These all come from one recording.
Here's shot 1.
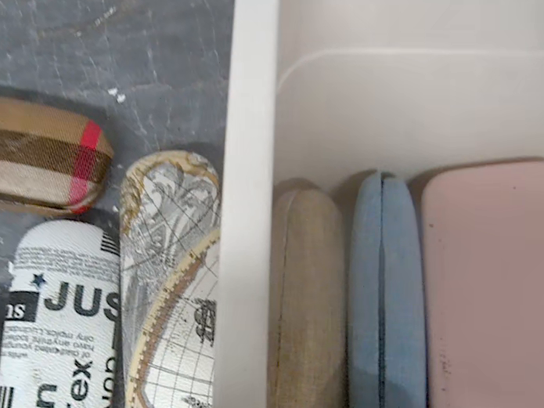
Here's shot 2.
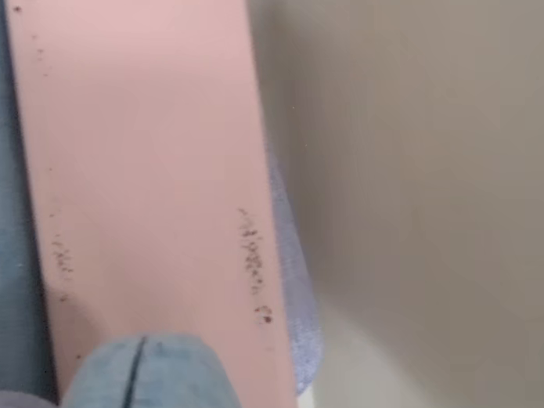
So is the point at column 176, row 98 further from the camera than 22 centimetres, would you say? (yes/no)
No.

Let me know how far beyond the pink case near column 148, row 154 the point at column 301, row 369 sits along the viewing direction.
Approx. 2.5 centimetres.

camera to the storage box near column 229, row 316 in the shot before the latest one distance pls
Approx. 13.2 centimetres.

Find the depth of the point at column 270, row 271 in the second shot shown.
Approx. 15.2 centimetres.

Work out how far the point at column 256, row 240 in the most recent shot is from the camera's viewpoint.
Approx. 15.3 centimetres.

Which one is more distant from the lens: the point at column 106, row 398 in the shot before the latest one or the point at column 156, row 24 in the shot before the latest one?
The point at column 156, row 24 in the shot before the latest one.

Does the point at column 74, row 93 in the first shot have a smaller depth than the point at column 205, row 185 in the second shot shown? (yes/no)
No.

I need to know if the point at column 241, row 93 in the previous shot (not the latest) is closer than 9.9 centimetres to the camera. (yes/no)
No.

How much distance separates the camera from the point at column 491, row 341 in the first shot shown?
Approx. 25.2 centimetres.

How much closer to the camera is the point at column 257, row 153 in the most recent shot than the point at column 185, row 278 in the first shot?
11.4 centimetres.

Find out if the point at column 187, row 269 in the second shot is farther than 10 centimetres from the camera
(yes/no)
Yes.

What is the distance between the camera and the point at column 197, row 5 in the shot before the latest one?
Approx. 38.3 centimetres.

